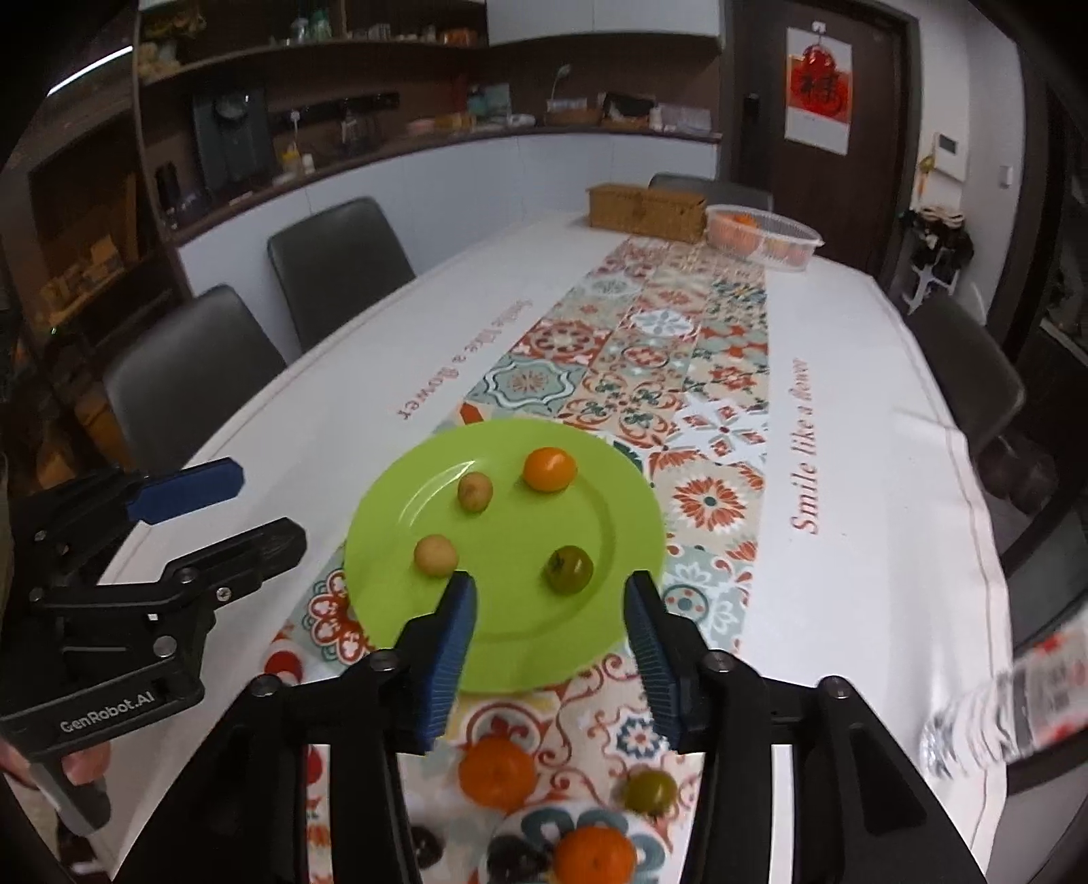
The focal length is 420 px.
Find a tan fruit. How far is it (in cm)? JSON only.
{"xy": [435, 555], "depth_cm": 25.4}
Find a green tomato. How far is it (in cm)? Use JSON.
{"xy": [651, 789], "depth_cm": 15.6}
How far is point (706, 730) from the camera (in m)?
0.065
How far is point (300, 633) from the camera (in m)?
0.240
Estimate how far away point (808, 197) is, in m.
1.480
